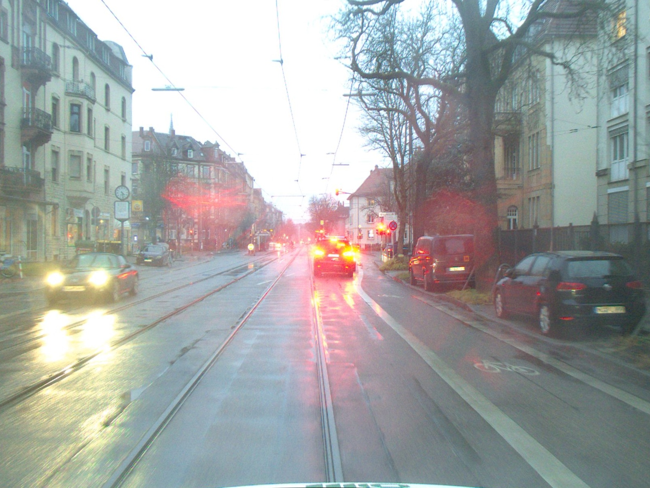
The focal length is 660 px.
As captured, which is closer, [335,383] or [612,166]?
[335,383]

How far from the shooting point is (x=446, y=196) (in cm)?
4476

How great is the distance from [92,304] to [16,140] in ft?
83.4

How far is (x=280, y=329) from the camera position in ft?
38.3

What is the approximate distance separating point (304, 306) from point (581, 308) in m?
6.76

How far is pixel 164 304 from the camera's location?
53.1 feet

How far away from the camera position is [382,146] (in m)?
40.4

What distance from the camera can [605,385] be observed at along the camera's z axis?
7.64 metres

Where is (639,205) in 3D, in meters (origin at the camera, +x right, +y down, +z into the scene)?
(14.29, -1.66, 29.85)

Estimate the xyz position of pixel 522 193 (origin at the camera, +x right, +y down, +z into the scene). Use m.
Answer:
(13.80, -3.37, 45.90)

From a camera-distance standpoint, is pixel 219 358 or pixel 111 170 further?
pixel 111 170

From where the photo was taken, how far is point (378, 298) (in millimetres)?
18798

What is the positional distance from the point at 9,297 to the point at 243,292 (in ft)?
22.8

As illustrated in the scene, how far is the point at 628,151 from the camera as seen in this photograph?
3065cm

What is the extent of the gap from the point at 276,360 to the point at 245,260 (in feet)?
210

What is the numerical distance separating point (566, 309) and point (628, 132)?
23.3 metres

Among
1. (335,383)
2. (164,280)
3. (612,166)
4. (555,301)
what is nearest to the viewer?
(335,383)

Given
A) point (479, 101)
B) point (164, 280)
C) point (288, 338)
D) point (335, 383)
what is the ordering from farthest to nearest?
1. point (164, 280)
2. point (479, 101)
3. point (288, 338)
4. point (335, 383)

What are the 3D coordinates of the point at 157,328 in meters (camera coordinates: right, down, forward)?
(-3.04, 1.45, 11.87)

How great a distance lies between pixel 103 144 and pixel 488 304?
4493 cm

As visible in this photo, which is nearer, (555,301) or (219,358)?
(219,358)

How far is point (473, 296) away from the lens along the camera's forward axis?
17245 mm

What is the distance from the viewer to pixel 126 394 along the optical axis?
6.68 meters
